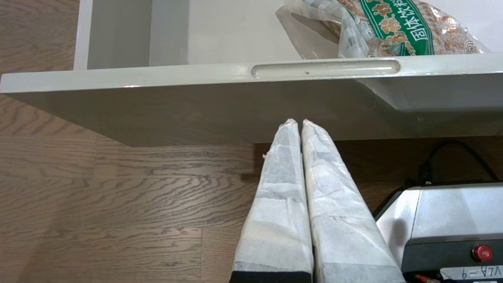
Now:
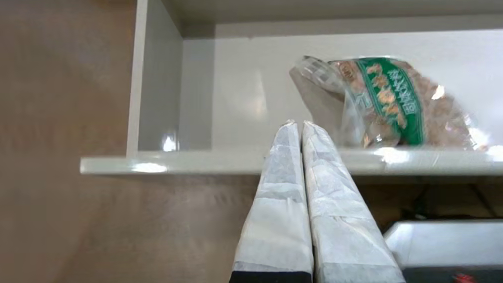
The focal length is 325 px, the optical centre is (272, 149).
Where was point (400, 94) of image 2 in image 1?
[407, 20]
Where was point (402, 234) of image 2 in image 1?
[407, 202]
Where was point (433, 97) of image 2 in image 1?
[444, 28]
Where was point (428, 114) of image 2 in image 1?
[440, 44]
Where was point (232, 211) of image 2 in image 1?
[217, 191]
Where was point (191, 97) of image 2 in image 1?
[162, 42]
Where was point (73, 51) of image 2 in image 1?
[42, 23]
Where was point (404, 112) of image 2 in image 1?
[413, 38]
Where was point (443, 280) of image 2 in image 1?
[456, 253]
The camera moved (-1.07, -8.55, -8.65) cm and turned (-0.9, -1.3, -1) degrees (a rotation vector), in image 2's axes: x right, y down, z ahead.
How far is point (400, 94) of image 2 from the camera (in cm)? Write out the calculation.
In image 1: (407, 20)
Lens distortion: small
Without the rotation = (407, 20) rotated by (0.9, 1.3, 1) degrees = (419, 15)
Shift in y = 15 - 94 = -79 px
Pixels from centre = 15 - 149 = -134 px
Depth = (focal length × move down - pixels from centre × move ahead) / shift = (325 × (-8.55) - (-134) × (-8.65)) / (-79) = (-2778.75 - 1159.1) / (-79) = -3937.85 / (-79) = 49.8 cm
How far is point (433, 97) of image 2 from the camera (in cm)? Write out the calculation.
In image 1: (444, 28)
Lens distortion: small
Without the rotation = (444, 28) rotated by (0.9, 1.3, 1) degrees = (457, 24)
Shift in y = 24 - 97 = -73 px
Pixels from centre = 24 - 149 = -125 px
Depth = (focal length × move down - pixels from centre × move ahead) / shift = (325 × (-8.55) - (-125) × (-8.65)) / (-73) = (-2778.75 - 1081.25) / (-73) = -3860 / (-73) = 52.9 cm
